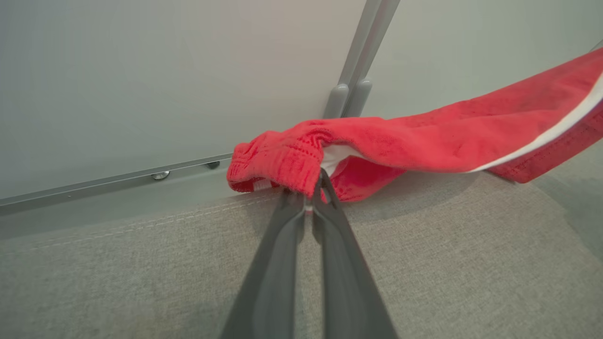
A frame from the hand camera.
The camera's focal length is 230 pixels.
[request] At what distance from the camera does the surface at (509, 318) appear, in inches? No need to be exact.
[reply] 4 inches.
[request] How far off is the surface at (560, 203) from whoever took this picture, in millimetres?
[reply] 169 millimetres.
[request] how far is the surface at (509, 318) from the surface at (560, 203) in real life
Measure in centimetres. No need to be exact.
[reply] 12 centimetres.
